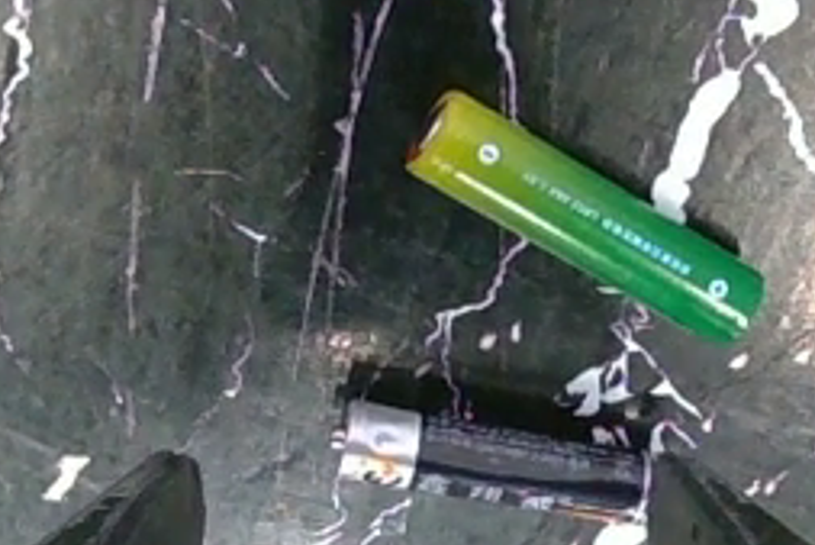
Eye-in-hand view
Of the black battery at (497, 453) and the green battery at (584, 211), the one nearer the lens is the green battery.
